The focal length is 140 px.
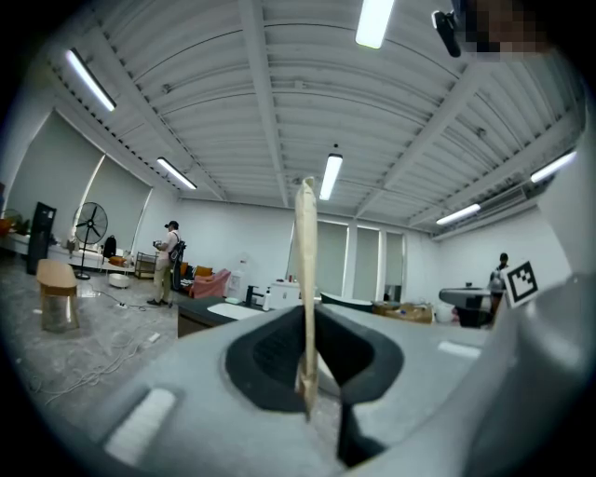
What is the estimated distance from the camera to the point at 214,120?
4.822ft

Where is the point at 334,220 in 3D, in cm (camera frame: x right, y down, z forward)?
(84.7, -46.7, 398.8)

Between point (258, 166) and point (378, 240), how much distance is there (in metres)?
3.735

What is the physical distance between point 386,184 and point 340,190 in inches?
40.85

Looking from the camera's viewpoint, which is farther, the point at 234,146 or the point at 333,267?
the point at 333,267

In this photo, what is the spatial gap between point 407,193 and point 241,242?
4245mm

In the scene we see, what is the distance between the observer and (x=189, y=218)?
3704mm

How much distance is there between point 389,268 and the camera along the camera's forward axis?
3.725 metres

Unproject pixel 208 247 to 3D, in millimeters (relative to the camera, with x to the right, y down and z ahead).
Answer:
(-2781, 311, 3552)

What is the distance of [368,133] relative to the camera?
1.533 metres

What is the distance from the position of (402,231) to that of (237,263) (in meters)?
4.863

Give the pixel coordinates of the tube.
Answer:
[305, 271]

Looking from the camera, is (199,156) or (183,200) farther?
(183,200)

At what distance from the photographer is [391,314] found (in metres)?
2.365

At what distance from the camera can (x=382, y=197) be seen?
296.5 centimetres

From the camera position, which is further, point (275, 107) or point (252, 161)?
point (252, 161)

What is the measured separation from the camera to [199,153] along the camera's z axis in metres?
2.107

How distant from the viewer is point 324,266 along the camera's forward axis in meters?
3.702
